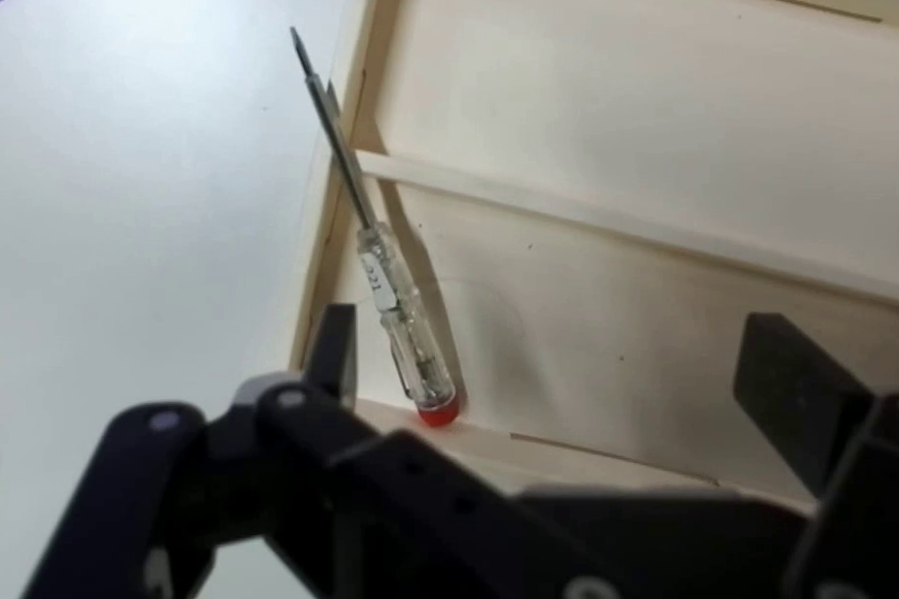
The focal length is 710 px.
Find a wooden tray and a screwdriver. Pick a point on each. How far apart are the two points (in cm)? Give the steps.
Wooden tray: pixel (688, 129), depth: about 24.1 cm
Screwdriver: pixel (429, 388), depth: about 24.4 cm
Gap in the image plane: about 12.4 cm
Depth gap = 24.4 - 24.1 = 0.3 cm
Straight-line distance = sqrt(gap in the image plane^2 + depth gap^2) = sqrt(12.4^2 + 0.3^2) = 12.4 cm
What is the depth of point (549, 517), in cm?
8.6
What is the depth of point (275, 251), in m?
0.252
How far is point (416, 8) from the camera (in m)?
0.235
